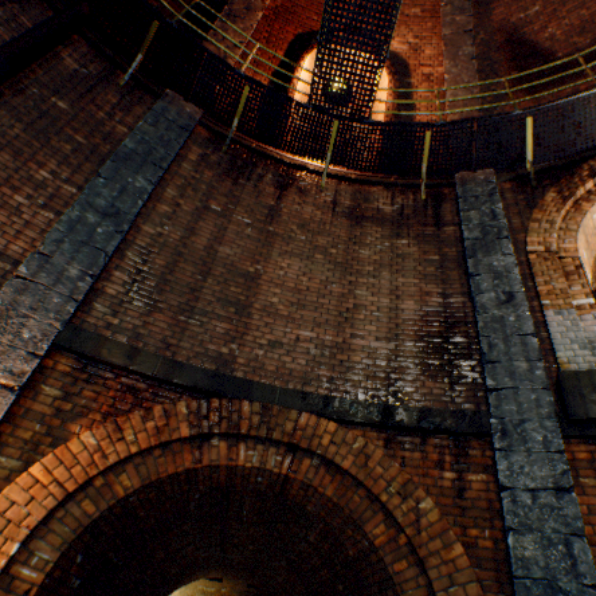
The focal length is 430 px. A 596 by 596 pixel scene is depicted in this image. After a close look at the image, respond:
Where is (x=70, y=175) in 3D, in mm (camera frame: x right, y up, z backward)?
(-2996, 1603, -5913)

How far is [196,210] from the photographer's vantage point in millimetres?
6721

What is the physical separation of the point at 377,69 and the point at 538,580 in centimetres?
702

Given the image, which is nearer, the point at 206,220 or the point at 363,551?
the point at 363,551

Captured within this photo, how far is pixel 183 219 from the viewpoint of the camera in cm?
650

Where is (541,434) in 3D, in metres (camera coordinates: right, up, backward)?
(2.57, -1.44, -4.34)

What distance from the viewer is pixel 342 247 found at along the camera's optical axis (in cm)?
700

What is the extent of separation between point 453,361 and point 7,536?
487 centimetres

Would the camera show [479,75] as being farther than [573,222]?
Yes

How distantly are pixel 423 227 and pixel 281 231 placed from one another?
2.44m

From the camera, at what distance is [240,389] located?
493cm

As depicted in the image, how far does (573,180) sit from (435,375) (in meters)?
4.29

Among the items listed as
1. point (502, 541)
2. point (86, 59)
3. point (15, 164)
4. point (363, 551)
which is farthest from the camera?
point (86, 59)

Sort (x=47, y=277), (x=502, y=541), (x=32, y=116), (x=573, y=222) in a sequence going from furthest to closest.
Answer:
(x=573, y=222) → (x=32, y=116) → (x=47, y=277) → (x=502, y=541)

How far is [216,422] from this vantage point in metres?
4.60

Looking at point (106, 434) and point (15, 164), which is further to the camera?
point (15, 164)

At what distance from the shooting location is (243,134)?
26.8 ft

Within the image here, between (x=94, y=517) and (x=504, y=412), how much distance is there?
13.9 ft

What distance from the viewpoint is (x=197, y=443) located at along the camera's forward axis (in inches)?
179

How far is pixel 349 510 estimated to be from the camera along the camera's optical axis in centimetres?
428

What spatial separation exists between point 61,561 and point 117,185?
4445 millimetres

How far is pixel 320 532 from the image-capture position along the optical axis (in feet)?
23.5

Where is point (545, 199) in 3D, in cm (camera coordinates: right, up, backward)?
(401, 158, -686)
